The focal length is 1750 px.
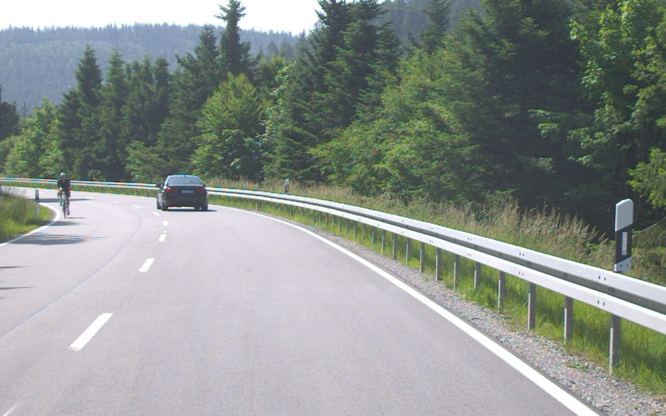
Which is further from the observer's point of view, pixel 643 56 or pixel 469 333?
pixel 643 56

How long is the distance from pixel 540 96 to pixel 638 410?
132 feet

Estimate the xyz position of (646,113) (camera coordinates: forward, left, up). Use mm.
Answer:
(50353, -9020, 2714)

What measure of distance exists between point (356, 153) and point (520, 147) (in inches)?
965

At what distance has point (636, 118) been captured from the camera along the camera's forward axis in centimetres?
4786

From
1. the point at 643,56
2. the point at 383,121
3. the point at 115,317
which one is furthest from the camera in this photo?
the point at 383,121

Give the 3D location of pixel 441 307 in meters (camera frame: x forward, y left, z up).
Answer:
(19.65, -1.22, -1.11)

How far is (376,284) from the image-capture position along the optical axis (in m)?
23.7

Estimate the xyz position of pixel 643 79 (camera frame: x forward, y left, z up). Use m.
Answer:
(52.01, -9.25, 3.81)

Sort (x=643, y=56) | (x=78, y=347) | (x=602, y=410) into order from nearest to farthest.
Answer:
(x=602, y=410), (x=78, y=347), (x=643, y=56)

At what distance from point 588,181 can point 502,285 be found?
3057cm

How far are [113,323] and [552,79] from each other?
35.0 metres

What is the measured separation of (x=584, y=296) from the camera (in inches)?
586

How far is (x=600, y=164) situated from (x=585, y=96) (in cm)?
229

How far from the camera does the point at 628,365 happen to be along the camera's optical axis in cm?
1339

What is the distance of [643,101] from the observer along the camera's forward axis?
4918 cm

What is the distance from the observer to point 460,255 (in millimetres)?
26447

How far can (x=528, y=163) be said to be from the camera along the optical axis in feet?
166

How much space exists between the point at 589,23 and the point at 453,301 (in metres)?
30.0

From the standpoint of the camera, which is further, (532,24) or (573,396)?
(532,24)

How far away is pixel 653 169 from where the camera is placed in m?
44.3

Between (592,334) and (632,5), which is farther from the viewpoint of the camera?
(632,5)

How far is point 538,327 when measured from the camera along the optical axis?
58.2 feet
